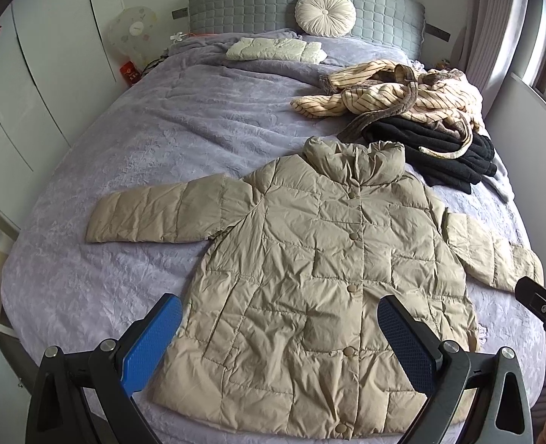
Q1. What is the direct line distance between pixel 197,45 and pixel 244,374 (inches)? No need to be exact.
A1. ~58 in

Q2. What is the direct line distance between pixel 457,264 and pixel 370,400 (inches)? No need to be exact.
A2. ~13 in

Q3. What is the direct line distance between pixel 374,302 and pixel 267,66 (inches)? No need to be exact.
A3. ~38 in

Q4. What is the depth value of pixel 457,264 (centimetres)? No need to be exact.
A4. ~37 cm

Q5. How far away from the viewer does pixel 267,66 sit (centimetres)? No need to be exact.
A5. ~86 cm

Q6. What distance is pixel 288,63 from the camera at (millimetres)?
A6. ~824 mm

